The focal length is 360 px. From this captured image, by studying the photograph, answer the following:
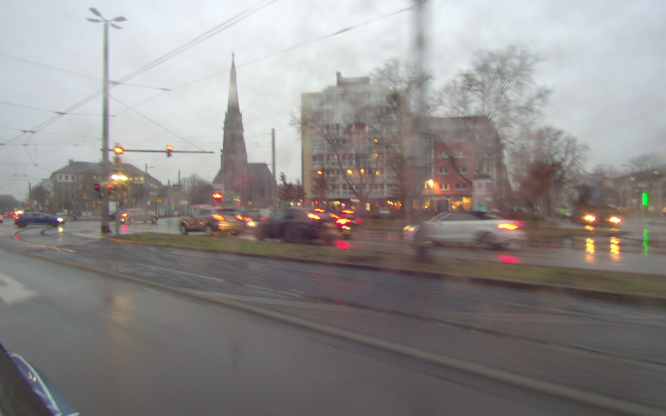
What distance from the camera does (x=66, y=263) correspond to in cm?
996

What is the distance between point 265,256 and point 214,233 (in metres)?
9.05

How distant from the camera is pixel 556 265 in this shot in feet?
26.9

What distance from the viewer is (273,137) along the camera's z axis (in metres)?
40.6

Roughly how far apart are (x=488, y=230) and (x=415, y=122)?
6.35 m

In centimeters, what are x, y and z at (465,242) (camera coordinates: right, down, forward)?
(492, 127, 1354)

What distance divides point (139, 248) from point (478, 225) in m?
13.1

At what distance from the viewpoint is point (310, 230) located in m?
14.0

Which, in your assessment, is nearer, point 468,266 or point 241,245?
point 468,266

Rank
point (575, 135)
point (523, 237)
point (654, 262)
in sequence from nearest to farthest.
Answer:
point (654, 262), point (523, 237), point (575, 135)

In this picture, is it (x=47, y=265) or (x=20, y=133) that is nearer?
(x=47, y=265)

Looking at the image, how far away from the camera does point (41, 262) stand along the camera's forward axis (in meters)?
10.6

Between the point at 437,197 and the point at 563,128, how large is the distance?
27.0 meters

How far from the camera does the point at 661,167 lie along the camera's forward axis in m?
59.0

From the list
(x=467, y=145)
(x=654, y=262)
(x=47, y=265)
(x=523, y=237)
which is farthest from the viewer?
(x=467, y=145)

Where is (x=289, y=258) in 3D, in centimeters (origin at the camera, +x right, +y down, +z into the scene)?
(-120, 136, 1010)

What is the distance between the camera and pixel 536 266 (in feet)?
27.2

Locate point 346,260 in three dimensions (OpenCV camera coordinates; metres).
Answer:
(0.35, 1.36, 9.64)

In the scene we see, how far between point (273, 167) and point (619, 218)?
3295cm

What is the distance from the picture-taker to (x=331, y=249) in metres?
12.3

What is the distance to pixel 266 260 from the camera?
10.3 metres

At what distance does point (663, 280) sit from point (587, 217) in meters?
31.0

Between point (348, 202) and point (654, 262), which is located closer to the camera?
point (654, 262)
